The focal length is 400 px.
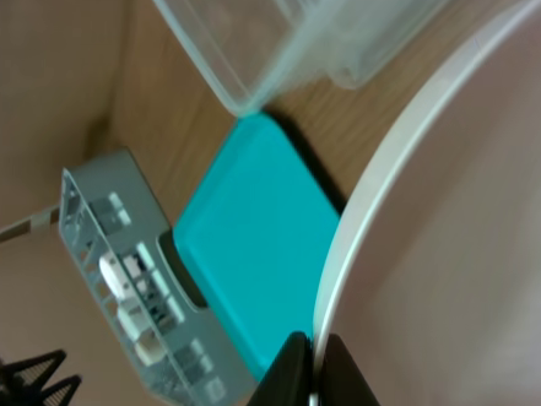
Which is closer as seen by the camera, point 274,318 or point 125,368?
point 274,318

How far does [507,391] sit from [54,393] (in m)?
0.72

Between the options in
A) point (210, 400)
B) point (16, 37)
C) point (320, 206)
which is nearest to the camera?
point (320, 206)

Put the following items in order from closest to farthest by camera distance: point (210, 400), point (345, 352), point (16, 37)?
point (345, 352) < point (16, 37) < point (210, 400)

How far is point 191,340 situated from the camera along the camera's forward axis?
692 millimetres

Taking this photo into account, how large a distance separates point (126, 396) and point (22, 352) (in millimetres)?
289

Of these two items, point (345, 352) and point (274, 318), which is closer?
point (345, 352)

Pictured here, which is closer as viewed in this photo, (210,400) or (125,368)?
(210,400)

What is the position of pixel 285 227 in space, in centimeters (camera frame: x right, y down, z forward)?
(1.7, 2.7, 43.5)

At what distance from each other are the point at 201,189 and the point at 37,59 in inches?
10.09

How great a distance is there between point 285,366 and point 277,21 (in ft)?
0.99

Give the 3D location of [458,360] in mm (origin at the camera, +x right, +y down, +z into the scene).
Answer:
(62, 52, 123)

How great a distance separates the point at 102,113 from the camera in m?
0.73

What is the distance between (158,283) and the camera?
0.70m

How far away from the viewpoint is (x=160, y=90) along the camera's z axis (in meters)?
0.54

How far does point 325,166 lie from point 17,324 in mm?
1078

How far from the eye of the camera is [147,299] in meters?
0.68

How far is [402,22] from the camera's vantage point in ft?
0.76

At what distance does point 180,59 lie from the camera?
0.47 m

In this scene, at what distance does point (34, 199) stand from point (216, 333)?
0.52 meters

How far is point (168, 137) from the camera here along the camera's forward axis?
1.919ft

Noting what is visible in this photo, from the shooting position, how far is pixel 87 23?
0.52m

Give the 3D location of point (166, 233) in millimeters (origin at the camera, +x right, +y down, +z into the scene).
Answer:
(-179, 54, 717)
